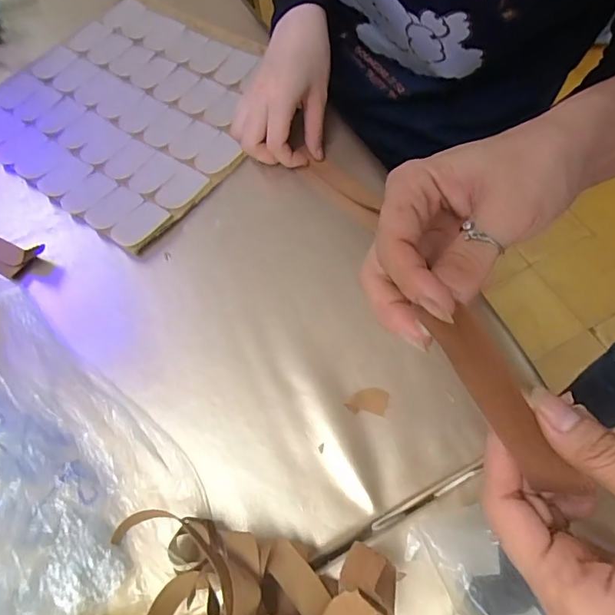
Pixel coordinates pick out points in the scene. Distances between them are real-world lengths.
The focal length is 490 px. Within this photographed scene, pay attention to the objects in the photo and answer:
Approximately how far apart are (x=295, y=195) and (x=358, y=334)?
14.5cm

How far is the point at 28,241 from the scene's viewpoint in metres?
0.420

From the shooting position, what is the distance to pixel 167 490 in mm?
331

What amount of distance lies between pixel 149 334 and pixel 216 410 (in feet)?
0.285

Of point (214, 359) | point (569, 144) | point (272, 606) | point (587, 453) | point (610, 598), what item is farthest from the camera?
point (214, 359)

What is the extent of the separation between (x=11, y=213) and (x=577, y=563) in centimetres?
48.3

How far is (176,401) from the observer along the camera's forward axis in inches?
14.30

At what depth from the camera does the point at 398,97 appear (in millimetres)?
536

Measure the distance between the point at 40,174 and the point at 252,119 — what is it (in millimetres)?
209

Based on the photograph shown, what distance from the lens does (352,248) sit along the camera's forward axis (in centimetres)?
41.7

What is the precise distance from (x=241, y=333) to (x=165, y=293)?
0.246 feet

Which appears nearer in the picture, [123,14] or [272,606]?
[272,606]

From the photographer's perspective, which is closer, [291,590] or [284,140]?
[291,590]

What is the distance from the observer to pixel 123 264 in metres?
0.414

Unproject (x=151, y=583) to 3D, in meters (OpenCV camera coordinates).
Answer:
(-0.094, 0.166, 0.296)

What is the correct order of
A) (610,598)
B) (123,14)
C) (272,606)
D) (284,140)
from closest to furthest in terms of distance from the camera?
(610,598) → (272,606) → (284,140) → (123,14)

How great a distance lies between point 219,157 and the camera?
1.494 feet

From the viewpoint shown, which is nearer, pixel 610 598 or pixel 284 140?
pixel 610 598

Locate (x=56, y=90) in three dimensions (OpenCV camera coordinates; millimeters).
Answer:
(-266, -229, 497)

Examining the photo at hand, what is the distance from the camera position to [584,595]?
0.167 meters

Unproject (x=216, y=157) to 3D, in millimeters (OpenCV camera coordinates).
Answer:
(-86, -142, 454)

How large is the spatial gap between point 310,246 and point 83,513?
261 mm

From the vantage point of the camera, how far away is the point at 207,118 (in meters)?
0.483
